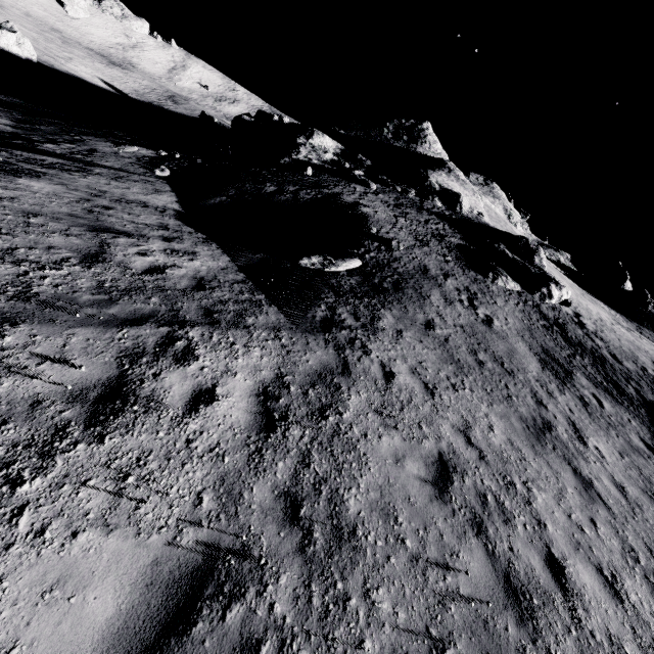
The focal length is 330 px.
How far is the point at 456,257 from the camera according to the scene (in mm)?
19531

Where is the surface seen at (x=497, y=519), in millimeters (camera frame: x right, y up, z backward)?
(2699, -3056, -5188)

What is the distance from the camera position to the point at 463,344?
10625 mm

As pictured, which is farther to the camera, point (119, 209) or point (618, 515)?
point (119, 209)

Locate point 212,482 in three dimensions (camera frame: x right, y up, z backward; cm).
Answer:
(-142, -192, -403)

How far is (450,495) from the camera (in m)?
5.20

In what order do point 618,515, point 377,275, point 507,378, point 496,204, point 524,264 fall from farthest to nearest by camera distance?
point 496,204, point 524,264, point 377,275, point 507,378, point 618,515

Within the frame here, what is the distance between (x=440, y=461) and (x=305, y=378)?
2823mm

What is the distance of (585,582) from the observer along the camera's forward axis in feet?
16.0

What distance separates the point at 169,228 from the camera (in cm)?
1059

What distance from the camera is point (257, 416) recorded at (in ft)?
16.6

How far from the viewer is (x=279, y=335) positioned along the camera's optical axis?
690 cm

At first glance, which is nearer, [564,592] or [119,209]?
[564,592]

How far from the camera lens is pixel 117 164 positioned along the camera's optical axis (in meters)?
15.5

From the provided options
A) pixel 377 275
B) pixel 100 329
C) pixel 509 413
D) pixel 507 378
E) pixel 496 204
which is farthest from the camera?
pixel 496 204

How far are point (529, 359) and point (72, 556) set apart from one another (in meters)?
13.1

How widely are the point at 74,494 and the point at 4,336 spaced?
241 cm

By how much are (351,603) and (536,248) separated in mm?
28296

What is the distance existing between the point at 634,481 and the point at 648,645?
462 cm

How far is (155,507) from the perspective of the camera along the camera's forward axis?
3.57m

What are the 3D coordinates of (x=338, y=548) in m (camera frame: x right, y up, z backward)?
(0.14, -2.66, -3.93)

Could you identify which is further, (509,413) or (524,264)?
(524,264)

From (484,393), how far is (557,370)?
5661mm
